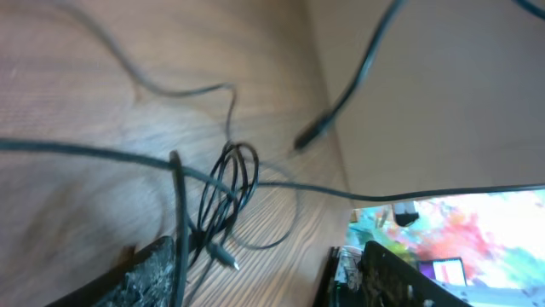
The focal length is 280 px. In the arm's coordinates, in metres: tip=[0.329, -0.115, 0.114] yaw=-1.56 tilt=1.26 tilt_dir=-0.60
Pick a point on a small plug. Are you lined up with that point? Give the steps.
Small plug: pixel (218, 252)
Going straight down, the gripper lands at: (61, 261)
Error right in the image ~ 0.143 m
Error up in the image ~ 0.018 m
Image right, in the arm's axes = (cos(yaw), sin(yaw)) = (cos(-1.56), sin(-1.56)) = (0.011, -1.000)
Image up, in the arm's axes = (-sin(yaw), cos(yaw)) = (1.000, 0.011)
Move = error right * image right + error up * image up = 0.143 * (0.011, -1.000) + 0.018 * (1.000, 0.011) = (0.020, -0.143) m
New position = tip + move = (0.329, -0.115) + (0.020, -0.143) = (0.349, -0.258) m
Length of the move = sqrt(0.020**2 + (-0.143)**2) = 0.144 m
Lined up (within 0.02 m)? 0.144 >= 0.02, so no
